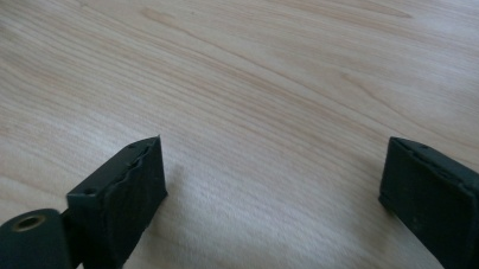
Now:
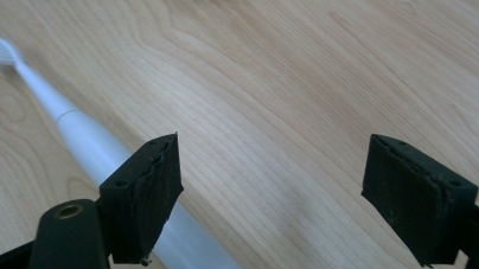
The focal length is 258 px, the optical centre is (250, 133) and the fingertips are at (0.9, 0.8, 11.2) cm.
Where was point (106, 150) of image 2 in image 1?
out of view
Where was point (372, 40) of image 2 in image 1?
[208, 27]
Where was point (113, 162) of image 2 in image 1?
out of view
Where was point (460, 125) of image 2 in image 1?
[363, 98]
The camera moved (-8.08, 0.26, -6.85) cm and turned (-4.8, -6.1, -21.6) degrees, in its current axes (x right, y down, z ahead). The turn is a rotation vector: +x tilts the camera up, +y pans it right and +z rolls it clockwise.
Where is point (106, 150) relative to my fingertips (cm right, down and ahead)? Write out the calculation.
In image 1: out of view, so can't triangulate
Estimated depth ≈ 14.3 cm
Right of the camera = (x − centre x) × depth / focal length = (106 − 250) × 14.3 / 258 = -8.0 cm
Down from the camera = (y − centre y) × depth / focal length = (150 − 133) × 14.3 / 258 = 0.9 cm
From the fingertips = (right, down, depth) − fingertips = (-8.0, 0.9, 14.3) − (0.9, 0.8, 11.2) = (-8.9, 0.1, 3.1) cm
Between the fingers? no
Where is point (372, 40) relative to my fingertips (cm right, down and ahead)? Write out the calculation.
In image 1: (208, 27)
Lens distortion: small
With the camera's turn undone = (208, 27) rotated by (4.8, 6.1, 21.6) degrees = (282, -2)
Parallax in x = 282 − 372 = -90 px
Pixels from centre = 282 − 250 = 32 px
Depth = (focal length × move right − pixels from centre × move ahead) / parallax = (258 × (-8.08) − 32 × (-6.85)) / (-90) = (-2084.64 − (-219.2)) / (-90) = -1865.44 / (-90) = 20.7 cm
Right of the camera = (x − centre x) × depth / focal length = (372 − 250) × 20.7 / 258 = 9.8 cm
Down from the camera = (y − centre y) × depth / focal length = (40 − 133) × 20.7 / 258 = -7.5 cm
From the fingertips = (right, down, depth) − fingertips = (9.8, -7.5, 20.7) − (0.9, 0.8, 11.2) = (8.9, -8.3, 9.5) cm
Between the fingers? no
